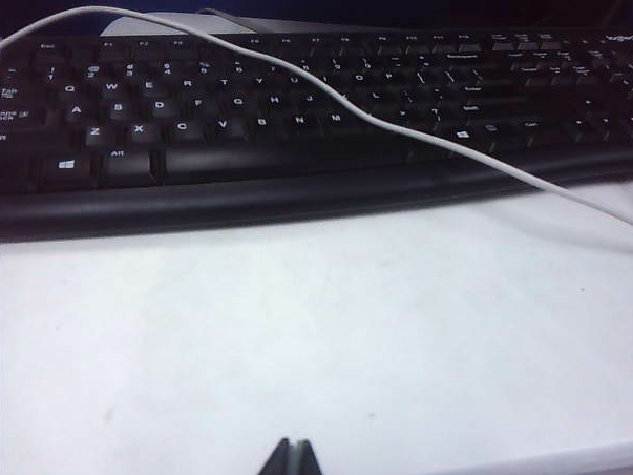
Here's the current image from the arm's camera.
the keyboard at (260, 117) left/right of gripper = left
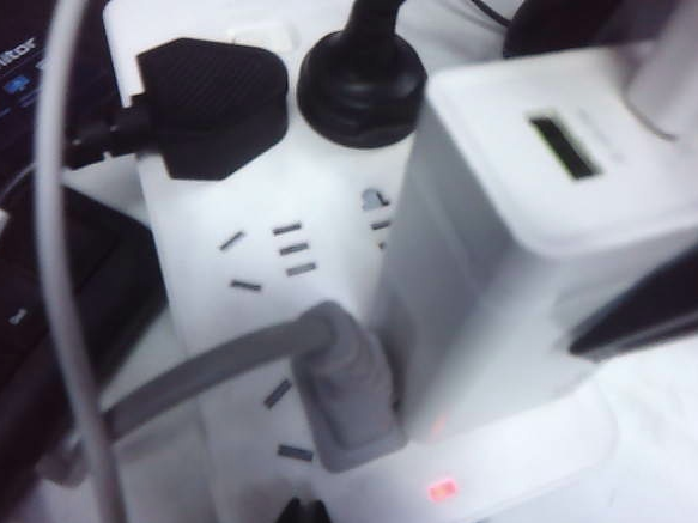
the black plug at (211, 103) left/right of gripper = left
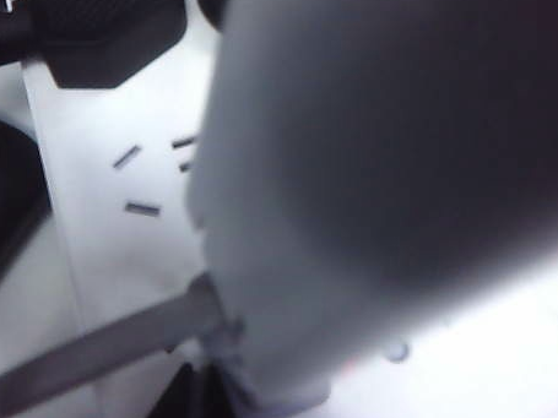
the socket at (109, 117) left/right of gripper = left
